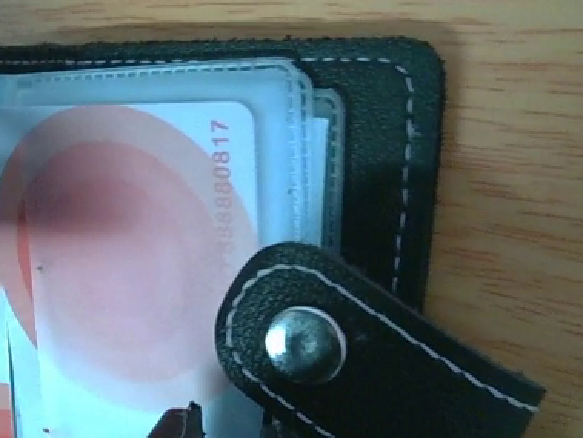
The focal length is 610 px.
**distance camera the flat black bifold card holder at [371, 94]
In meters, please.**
0.080 m.

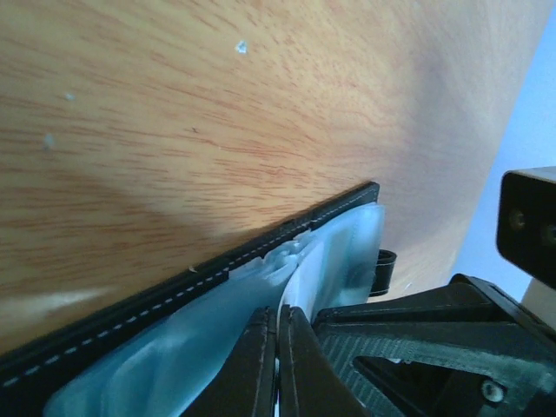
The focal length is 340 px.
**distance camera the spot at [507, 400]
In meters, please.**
0.117 m.

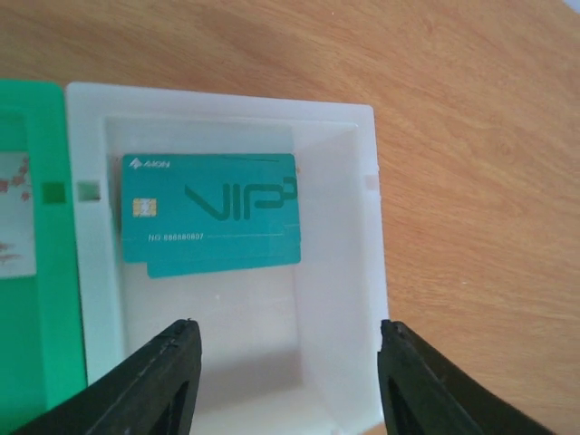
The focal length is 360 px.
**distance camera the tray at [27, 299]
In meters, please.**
0.167 m.

